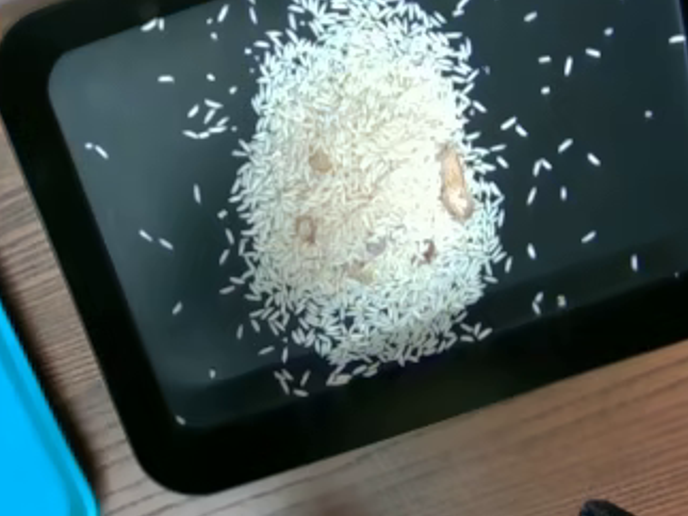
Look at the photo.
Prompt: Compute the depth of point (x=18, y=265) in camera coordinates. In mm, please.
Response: It's 267 mm away.

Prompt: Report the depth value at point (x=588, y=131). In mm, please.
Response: Approximately 300 mm.

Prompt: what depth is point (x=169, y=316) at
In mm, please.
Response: It's about 281 mm away.

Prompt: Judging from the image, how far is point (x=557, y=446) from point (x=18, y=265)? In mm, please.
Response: Just about 248 mm.

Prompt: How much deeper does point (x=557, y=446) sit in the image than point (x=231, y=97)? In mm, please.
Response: I'd say 55 mm.

